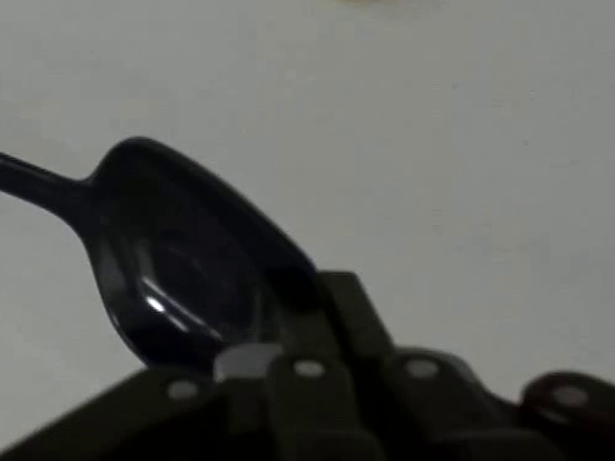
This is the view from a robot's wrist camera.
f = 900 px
<question>Camera-to-serving spoon seen at x=177, y=256 range?</question>
<answer>17.9 centimeters</answer>
<question>Camera distance of the spot at x=384, y=366?</question>
<answer>13.4 centimeters</answer>
<question>distance from camera to the spot at x=258, y=64?</question>
<answer>40.6 centimeters</answer>
<question>Distance, the serving spoon seen at x=177, y=256 to the spot at x=89, y=137?</question>
<answer>24.9 centimeters</answer>
<question>Can you tell how far the spot at x=408, y=15 is from the camera?</question>
<answer>40.5 centimeters</answer>
<question>Depth to the spot at x=301, y=99, please.</question>
<answer>41.3 centimeters</answer>
<question>Please tell me the depth of the spot at x=89, y=137 as seen from the camera.</question>
<answer>41.1 centimeters</answer>
<question>Where along the depth axis is the spot at x=539, y=62, counting from the camera?</question>
<answer>41.7 centimeters</answer>
